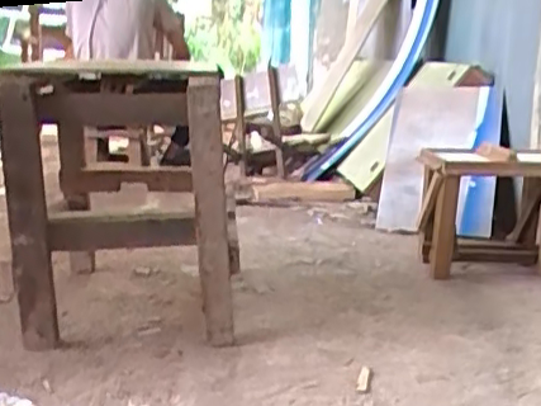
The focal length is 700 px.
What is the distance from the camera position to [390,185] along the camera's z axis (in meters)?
2.583

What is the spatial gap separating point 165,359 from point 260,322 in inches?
9.76

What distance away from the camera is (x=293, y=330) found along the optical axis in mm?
1474

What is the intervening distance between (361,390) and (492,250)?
37.04 inches

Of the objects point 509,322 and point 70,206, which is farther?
point 70,206

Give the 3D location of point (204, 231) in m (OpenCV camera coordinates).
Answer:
(-0.128, 0.055, 1.375)

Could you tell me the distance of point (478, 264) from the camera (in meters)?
1.914

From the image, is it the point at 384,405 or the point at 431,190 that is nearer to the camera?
the point at 384,405

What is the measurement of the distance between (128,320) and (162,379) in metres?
0.319

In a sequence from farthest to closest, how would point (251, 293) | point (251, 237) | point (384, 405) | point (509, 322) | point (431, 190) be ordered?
point (251, 237) > point (431, 190) > point (251, 293) > point (509, 322) > point (384, 405)

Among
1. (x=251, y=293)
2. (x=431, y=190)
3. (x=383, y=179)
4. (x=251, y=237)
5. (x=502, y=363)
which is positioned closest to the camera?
(x=502, y=363)

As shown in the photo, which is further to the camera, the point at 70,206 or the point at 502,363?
the point at 70,206

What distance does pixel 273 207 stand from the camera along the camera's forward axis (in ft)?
8.748

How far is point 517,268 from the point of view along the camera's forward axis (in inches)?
75.60

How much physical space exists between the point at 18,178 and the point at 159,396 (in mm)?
464

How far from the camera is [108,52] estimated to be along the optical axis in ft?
8.673

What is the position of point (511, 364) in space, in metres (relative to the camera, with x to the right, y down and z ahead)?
(0.453, 0.304, 1.309)

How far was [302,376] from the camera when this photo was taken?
4.079 feet

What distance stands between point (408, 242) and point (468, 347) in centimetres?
76.1

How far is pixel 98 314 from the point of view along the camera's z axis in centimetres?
156.3

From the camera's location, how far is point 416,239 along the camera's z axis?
6.819 feet

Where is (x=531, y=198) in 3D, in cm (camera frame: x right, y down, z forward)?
(76.2, -1.3, 202.7)

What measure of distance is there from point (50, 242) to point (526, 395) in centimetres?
91.1
